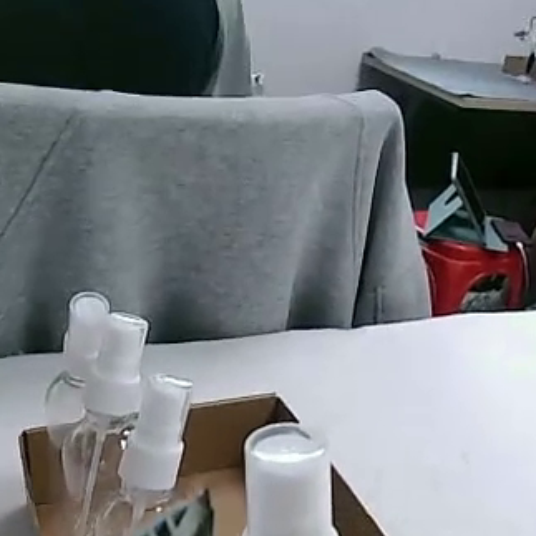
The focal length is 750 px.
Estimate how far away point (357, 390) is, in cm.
58.5
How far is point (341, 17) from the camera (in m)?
2.522
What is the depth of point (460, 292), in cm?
187.0
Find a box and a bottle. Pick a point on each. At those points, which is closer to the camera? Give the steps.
Box: at (218, 427), depth: about 47.0 cm
Bottle: at (151, 457), depth: about 30.1 cm
Comparison: 30.1 < 47.0
Answer: bottle
